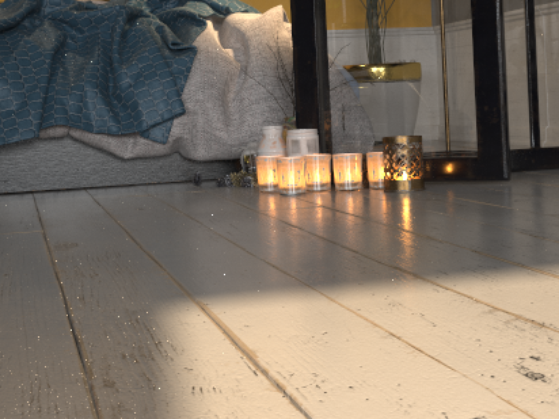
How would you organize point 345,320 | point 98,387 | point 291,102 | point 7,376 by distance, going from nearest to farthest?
1. point 98,387
2. point 7,376
3. point 345,320
4. point 291,102

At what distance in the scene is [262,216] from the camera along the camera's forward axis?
262 centimetres

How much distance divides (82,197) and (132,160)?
0.39 metres

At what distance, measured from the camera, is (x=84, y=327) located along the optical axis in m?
1.42

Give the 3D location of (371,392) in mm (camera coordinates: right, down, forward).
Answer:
(78, 154, 1027)

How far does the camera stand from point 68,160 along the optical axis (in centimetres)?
379

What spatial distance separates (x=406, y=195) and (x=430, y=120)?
0.36 metres

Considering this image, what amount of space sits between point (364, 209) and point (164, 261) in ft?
2.56

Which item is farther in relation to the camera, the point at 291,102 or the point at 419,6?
the point at 291,102

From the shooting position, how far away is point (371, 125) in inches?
131

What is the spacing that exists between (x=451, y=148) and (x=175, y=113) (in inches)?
35.7

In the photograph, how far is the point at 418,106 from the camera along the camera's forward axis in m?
3.23

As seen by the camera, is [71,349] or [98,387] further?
[71,349]

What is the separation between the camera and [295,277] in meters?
1.71

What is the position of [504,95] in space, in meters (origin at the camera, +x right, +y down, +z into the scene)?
(0.58, -0.30, 3.08)

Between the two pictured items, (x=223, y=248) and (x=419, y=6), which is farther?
(x=419, y=6)

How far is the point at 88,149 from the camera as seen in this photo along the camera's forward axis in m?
3.80

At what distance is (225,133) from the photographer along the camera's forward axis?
3.71 meters

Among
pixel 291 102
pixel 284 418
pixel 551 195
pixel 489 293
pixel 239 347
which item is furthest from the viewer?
pixel 291 102

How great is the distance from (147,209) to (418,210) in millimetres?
727

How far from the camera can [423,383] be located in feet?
3.43

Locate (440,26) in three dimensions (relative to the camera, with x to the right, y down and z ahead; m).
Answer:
(0.43, -0.49, 3.17)

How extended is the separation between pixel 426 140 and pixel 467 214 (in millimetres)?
839
